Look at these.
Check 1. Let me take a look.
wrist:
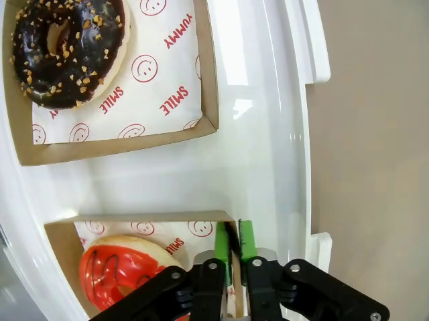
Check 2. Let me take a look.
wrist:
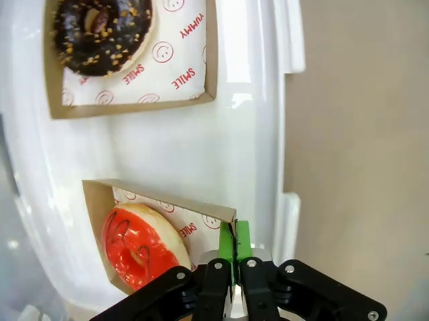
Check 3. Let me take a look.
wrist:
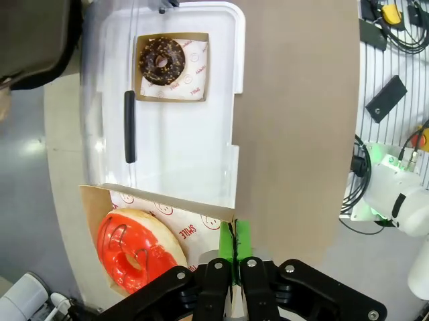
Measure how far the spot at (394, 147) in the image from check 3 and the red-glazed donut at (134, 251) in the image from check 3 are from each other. They're about 27.9 inches apart.
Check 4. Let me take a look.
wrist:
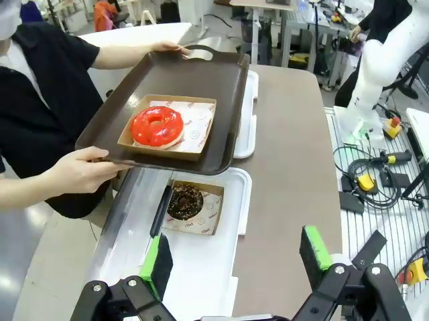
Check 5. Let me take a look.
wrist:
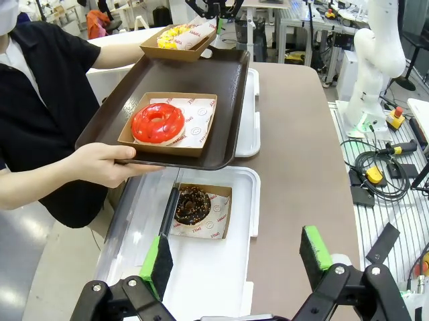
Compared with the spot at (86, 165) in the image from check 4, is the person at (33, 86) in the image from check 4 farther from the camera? Yes.
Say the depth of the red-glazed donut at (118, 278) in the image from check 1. Estimated at 5.9 inches.
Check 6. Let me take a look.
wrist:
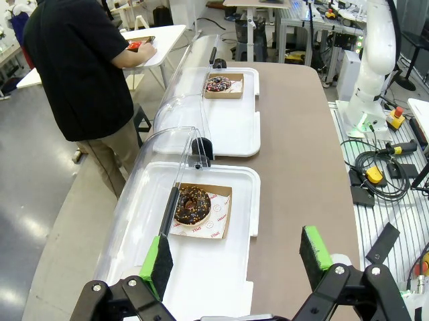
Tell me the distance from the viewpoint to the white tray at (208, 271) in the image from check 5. 18.2 inches, roughly.
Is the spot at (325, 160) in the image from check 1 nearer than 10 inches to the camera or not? Yes.
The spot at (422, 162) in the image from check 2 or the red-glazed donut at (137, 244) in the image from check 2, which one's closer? Should be the red-glazed donut at (137, 244) in the image from check 2.
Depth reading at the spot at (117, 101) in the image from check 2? I'd say 7.3 inches.
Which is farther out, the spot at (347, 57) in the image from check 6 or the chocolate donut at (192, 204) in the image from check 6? The spot at (347, 57) in the image from check 6 is more distant.
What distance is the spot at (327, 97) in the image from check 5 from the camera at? About 87.8 inches.
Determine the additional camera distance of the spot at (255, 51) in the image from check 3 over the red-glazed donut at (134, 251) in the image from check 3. By about 10.4 inches.
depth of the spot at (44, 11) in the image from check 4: That's 110.5 inches.
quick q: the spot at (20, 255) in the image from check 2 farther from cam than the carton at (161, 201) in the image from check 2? Yes.
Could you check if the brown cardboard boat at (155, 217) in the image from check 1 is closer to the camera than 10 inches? Yes.
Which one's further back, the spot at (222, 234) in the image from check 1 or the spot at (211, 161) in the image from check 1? Farther: the spot at (211, 161) in the image from check 1
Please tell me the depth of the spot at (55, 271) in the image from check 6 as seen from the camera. About 51.2 inches from the camera.
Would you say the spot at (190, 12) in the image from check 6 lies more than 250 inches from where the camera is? No.
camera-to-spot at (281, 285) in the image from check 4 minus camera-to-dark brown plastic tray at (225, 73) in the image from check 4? Approximately -3.5 inches.
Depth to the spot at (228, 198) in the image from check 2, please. Looks like 8.3 inches.
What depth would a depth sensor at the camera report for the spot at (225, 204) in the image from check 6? The camera is 21.5 inches from the spot at (225, 204) in the image from check 6.
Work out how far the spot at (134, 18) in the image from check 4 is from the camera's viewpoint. Close to 131.6 inches.
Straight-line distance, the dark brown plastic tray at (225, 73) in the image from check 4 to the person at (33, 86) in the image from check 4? The distance is about 18.1 inches.
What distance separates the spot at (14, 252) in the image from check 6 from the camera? Depth: 54.0 inches.
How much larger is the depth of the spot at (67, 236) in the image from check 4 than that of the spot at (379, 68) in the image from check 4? It's 32.5 inches deeper.
